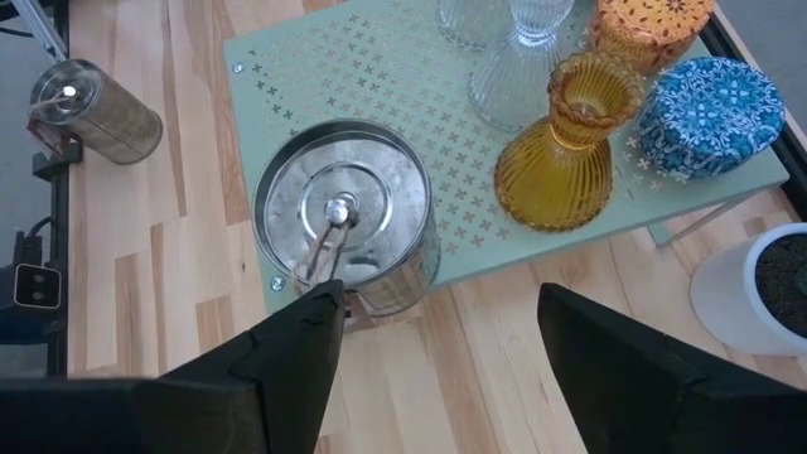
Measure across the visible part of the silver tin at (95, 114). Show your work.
Actual span ≈ 6.7 cm
Opposite edges: (82, 139), (114, 81)
Apparent span = √((114 - 82)² + (139 - 81)²) = 66 px
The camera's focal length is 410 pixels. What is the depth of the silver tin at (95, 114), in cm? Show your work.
Distance from the camera = focal length × actual span / apparent span = 410 × 6.7 / 66 = 41.6 cm
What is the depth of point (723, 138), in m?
0.203
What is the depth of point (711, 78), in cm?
21.3
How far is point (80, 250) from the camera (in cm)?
44.4
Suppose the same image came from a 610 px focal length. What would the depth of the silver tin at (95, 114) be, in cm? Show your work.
Distance from the camera = focal length × actual span / apparent span = 610 × 6.7 / 66 = 61.9 cm
